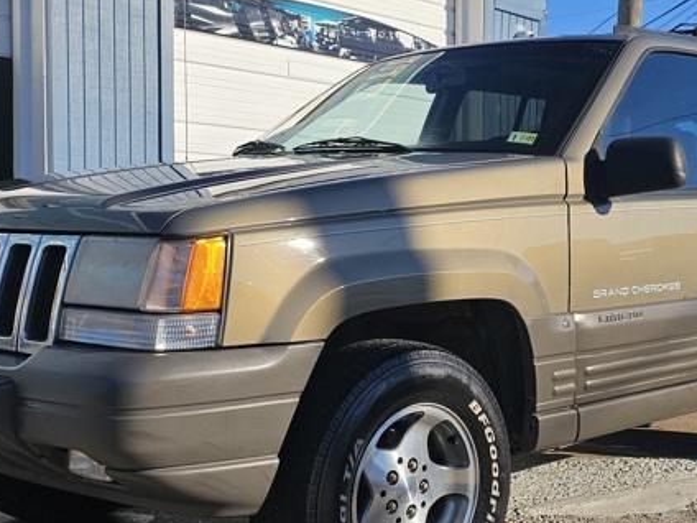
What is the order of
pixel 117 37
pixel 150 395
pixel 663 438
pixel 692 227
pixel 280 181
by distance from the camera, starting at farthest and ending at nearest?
pixel 117 37 → pixel 663 438 → pixel 692 227 → pixel 280 181 → pixel 150 395

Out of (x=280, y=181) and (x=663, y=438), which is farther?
(x=663, y=438)

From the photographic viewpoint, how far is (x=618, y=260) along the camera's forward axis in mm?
3714

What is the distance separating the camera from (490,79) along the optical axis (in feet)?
13.9

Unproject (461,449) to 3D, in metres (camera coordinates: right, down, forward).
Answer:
(0.34, 0.57, 3.28)

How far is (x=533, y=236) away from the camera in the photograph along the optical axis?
11.3ft

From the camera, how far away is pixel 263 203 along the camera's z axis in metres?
2.92

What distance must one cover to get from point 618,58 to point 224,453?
2166 millimetres

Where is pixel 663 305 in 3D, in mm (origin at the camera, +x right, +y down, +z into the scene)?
(1143, 157, 3896)

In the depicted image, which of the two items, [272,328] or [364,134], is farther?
[364,134]

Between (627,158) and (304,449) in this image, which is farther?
(627,158)

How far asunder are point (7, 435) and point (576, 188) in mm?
1884

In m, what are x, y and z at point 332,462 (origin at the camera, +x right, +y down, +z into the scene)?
(-0.04, 0.53, 2.94)

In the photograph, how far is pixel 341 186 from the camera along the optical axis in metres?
3.10

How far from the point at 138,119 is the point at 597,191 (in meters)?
6.24

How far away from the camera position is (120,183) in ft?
11.2

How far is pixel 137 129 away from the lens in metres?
9.28

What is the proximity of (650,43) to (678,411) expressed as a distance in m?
1.43

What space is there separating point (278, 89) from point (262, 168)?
7.15m

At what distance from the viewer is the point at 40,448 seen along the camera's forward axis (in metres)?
2.84

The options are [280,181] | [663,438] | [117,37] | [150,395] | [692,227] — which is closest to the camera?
[150,395]

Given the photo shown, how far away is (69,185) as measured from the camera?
3.55 meters

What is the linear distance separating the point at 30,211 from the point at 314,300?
2.83 ft
